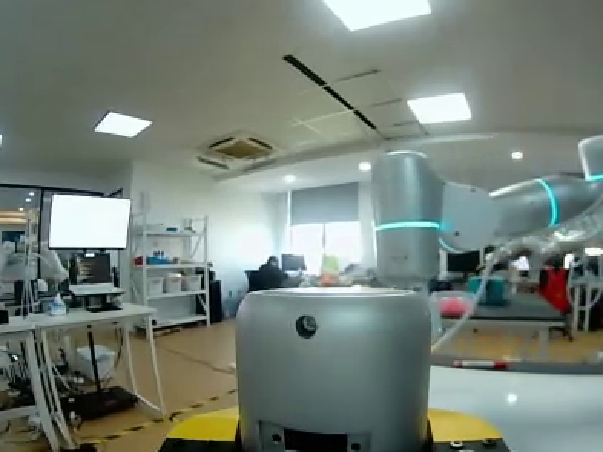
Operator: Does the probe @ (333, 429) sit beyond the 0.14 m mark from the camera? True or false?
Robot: false
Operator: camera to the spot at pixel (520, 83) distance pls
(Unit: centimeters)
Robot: about 227 cm
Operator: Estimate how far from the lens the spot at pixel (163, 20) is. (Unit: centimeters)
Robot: about 178 cm
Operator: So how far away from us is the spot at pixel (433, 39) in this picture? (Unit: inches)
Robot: about 79 in
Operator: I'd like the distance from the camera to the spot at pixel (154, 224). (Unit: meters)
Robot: about 4.50 m
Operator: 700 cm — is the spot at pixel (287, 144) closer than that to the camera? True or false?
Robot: true
